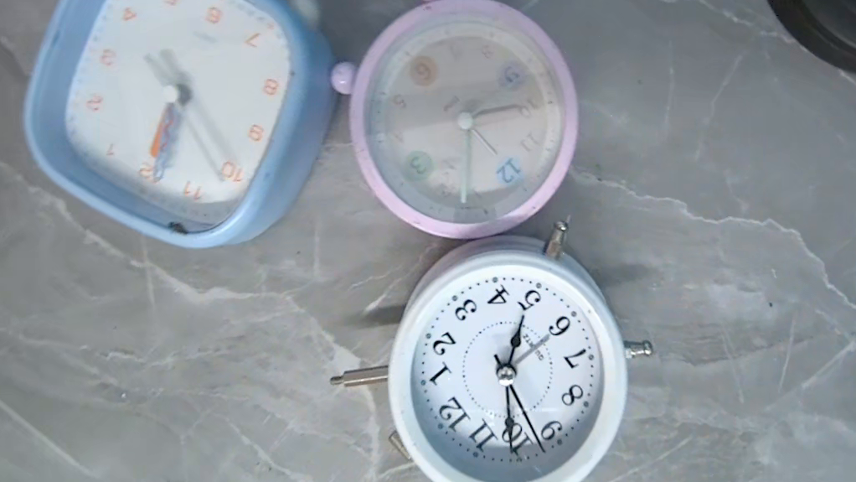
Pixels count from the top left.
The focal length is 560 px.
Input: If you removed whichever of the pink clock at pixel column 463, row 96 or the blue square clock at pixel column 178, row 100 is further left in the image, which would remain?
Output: the pink clock
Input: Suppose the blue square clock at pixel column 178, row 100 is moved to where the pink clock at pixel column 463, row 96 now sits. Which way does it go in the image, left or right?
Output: right
